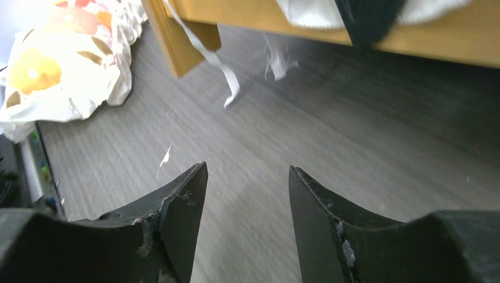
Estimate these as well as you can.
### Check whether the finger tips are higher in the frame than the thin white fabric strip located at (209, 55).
no

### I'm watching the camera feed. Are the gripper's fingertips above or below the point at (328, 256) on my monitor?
above

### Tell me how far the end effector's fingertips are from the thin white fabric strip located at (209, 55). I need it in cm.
12.7 centimeters

